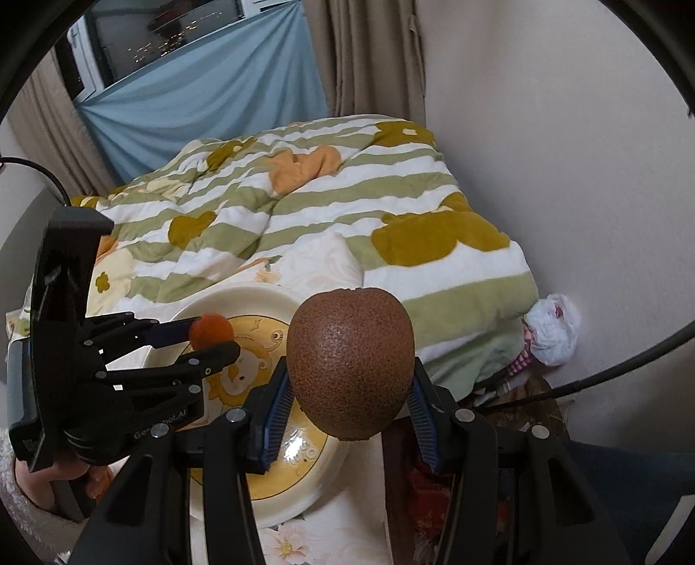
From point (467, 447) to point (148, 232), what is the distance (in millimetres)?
901

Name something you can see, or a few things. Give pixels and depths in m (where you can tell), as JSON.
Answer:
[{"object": "crumpled white bag", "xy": [552, 330], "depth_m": 0.447}, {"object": "orange fruit", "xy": [212, 331], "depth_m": 0.182}, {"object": "plate", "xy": [243, 296], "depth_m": 0.223}, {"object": "white wall", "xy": [565, 152]}, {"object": "pale floral cloth", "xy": [322, 530]}, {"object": "green-striped quilt", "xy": [304, 209], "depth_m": 0.627}]

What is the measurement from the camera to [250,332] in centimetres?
22.7

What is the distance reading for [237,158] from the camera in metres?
0.811

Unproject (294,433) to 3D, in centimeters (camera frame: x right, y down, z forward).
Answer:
(-4.0, 10.1, 17.7)

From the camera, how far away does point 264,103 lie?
3.354 feet

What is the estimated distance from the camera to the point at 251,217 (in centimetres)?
58.1

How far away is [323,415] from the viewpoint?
92mm

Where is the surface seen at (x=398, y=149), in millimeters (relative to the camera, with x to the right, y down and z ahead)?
(149, -440, 697)

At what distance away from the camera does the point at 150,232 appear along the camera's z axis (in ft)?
2.067

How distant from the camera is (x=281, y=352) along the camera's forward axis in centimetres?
21.4

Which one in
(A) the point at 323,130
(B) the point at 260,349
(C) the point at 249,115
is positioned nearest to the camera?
(B) the point at 260,349

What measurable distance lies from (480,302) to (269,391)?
339 mm

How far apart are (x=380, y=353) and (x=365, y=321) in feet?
0.040

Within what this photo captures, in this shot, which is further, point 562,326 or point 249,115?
point 249,115

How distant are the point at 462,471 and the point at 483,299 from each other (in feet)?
1.112

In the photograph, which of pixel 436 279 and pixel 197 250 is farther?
pixel 197 250

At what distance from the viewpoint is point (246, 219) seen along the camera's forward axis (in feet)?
1.859
